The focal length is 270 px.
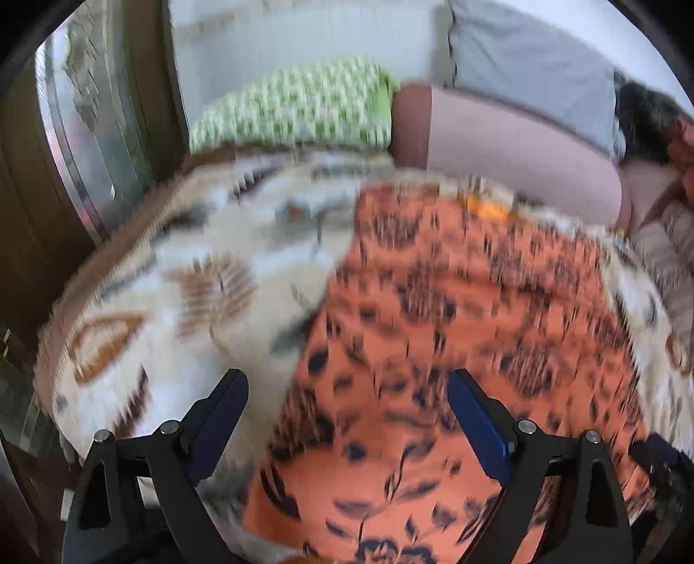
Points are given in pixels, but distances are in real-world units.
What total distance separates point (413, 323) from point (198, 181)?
510 mm

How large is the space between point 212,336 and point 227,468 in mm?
129

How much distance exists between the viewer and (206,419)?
7.3 cm

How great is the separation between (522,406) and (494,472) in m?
0.192

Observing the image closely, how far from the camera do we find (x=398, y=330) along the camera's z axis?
259 mm

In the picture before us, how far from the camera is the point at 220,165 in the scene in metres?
0.490

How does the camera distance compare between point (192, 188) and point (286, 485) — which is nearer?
point (286, 485)

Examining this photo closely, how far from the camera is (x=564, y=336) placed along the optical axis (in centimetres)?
23.9

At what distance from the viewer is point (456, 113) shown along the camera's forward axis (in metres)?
0.492

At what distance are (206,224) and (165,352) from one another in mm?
255

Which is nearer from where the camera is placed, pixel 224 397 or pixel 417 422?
pixel 224 397

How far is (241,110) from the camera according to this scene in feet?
1.595

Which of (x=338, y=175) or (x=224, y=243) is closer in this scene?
(x=224, y=243)

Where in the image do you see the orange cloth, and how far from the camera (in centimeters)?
[456,347], 24.5 centimeters

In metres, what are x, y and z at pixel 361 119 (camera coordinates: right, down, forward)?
(0.032, -0.372, 0.464)

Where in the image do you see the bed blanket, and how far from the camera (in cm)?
(182, 295), 29.0 cm

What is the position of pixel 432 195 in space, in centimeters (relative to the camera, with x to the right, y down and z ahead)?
(16.2, -19.2, 45.4)

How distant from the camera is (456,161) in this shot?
53.6 cm

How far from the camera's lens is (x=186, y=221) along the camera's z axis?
16.24 inches
